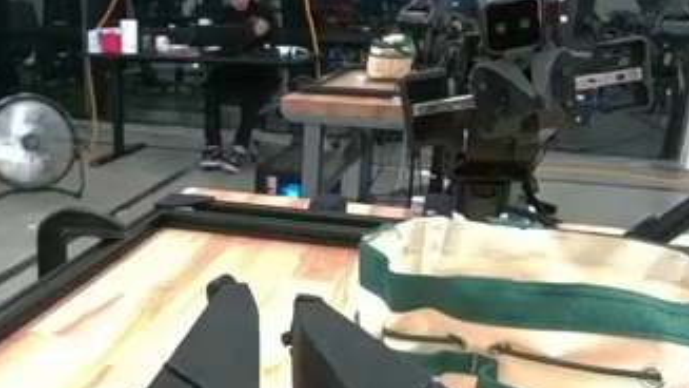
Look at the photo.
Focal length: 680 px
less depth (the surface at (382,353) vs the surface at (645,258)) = The surface at (382,353)
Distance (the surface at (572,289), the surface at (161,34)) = 4.423 m
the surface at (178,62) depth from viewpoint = 4.308 m
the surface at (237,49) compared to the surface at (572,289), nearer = The surface at (572,289)
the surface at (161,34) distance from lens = 4.380 m
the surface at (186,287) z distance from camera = 0.633 m
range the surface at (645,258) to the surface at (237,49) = 4.125 m
